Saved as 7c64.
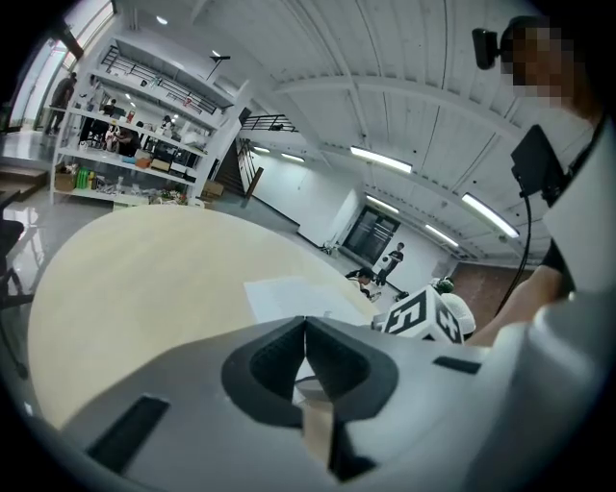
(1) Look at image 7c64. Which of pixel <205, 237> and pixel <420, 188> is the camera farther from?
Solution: pixel <420, 188>
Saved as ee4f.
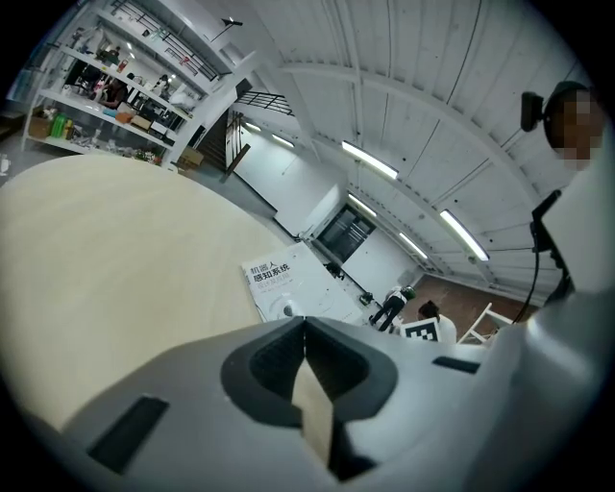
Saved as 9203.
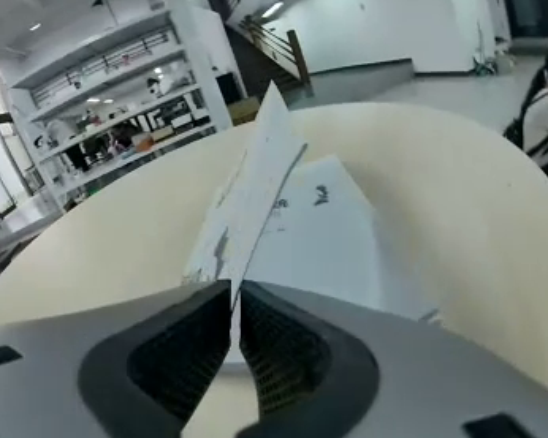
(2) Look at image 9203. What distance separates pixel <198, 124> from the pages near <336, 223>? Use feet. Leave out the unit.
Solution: 7.8
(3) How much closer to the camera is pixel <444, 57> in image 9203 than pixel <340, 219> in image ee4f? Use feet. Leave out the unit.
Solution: 7.8
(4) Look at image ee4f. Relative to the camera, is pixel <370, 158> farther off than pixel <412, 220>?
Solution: No.
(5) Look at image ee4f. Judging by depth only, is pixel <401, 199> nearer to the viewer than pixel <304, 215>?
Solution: Yes.
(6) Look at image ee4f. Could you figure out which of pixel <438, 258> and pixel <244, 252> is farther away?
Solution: pixel <438, 258>
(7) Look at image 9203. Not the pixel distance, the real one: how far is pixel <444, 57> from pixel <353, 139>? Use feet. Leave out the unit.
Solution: 14.5
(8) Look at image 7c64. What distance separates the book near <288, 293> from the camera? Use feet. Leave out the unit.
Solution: 1.3
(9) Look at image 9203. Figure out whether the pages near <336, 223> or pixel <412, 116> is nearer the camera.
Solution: pages near <336, 223>
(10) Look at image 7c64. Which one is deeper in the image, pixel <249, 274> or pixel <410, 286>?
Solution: pixel <410, 286>
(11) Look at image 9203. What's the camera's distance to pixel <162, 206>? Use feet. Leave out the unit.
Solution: 1.4
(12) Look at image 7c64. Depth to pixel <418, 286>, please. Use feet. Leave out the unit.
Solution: 14.8
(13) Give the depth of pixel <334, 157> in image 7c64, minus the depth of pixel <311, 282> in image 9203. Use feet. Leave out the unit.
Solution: 12.4
